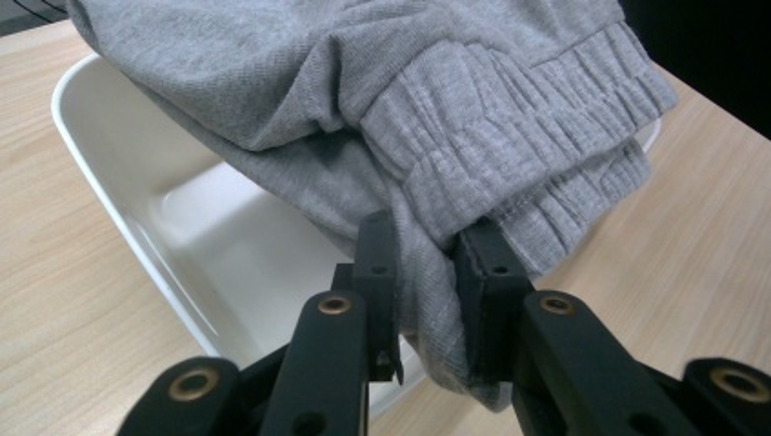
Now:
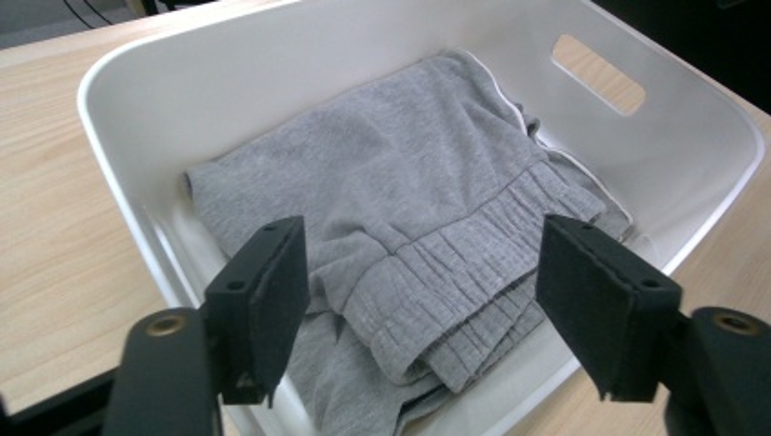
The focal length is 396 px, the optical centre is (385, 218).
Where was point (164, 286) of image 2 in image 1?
[153, 271]
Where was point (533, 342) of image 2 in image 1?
hidden
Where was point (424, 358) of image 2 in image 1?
moved
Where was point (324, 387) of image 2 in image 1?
hidden
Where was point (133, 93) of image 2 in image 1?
[100, 99]
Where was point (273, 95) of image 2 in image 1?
hidden
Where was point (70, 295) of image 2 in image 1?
[56, 288]
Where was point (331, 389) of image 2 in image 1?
hidden
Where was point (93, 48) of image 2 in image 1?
[44, 46]
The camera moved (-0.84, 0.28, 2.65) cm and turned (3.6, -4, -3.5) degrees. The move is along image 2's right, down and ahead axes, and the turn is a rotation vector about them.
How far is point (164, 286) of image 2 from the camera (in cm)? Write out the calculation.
Same point in image 1: (153, 271)
Lens distortion: small
Without the rotation = (153, 271) rotated by (-3.6, 4, 3.5) degrees = (183, 281)
Parallax in x = 183 - 164 = 19 px
Pixels from centre = 183 - 385 = -202 px
Depth = (focal length * move right - pixels from centre * move ahead) / parallax = (396 * (-0.84) - (-202) * 2.65) / 19 = (-332.64 - (-535.3)) / 19 = 202.66 / 19 = 10.7 cm
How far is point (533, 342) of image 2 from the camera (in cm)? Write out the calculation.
Same point in image 1: hidden, so can't triangulate
Estimated depth: about 21.7 cm
